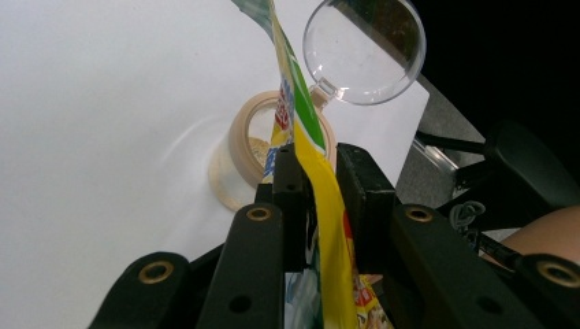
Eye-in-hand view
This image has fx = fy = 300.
- lens-to-spot at pixel (246, 110) distance: 8.1 in
- lens-to-spot at pixel (90, 183) distance: 9.2 in
- lens-to-spot at pixel (26, 30) distance: 9.7 in
- lens-to-spot at pixel (402, 13) distance: 6.7 in
- lens-to-spot at pixel (389, 165) distance: 14.8 in
- lens-to-spot at pixel (212, 206) distance: 10.6 in
- the spot at pixel (212, 206) / the spot at pixel (389, 165) distance: 8.9 in
